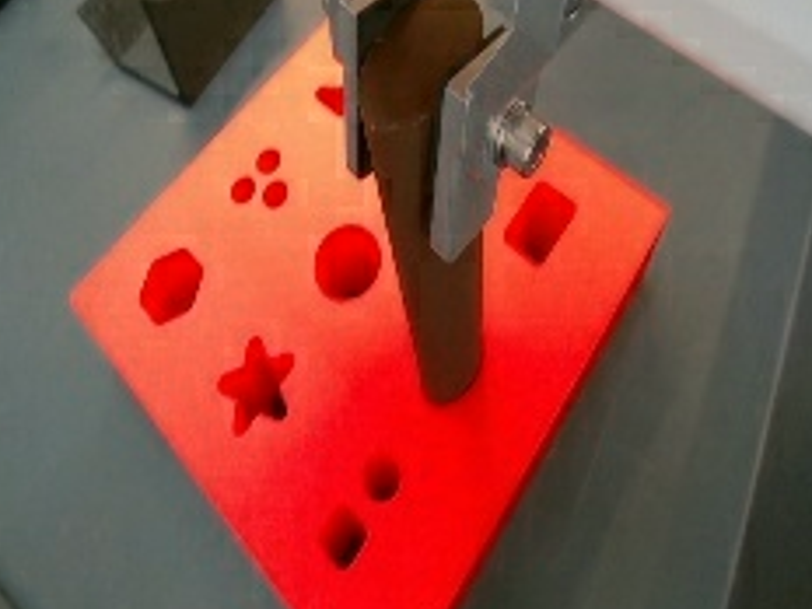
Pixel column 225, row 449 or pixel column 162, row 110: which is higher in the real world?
pixel column 225, row 449

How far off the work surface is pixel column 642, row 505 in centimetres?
roughly 0.0 cm

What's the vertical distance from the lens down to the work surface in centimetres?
roughly 28.5 cm

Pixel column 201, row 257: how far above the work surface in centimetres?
roughly 5.0 cm

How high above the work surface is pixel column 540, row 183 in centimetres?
roughly 4.9 cm

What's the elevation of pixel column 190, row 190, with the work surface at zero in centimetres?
roughly 4.9 cm

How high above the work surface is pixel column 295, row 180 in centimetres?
roughly 5.0 cm

